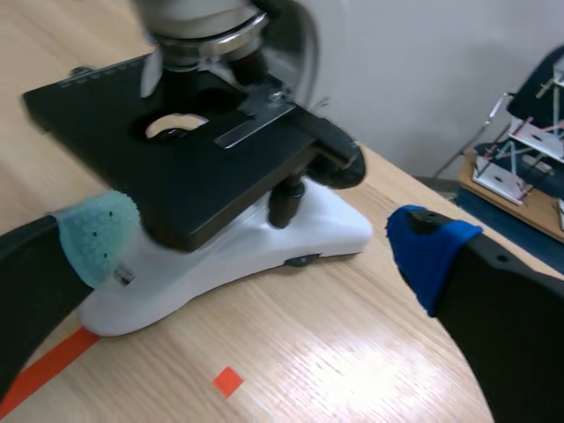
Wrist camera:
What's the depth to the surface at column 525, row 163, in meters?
Depth: 1.110 m.
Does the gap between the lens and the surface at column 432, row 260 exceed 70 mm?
Yes.
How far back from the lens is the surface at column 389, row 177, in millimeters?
Depth: 529 mm.
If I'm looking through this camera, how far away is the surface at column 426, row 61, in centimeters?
Roughly 120.4 cm from the viewpoint.
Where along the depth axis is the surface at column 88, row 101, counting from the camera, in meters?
Approximately 0.206 m.
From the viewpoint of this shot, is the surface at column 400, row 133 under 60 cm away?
No.
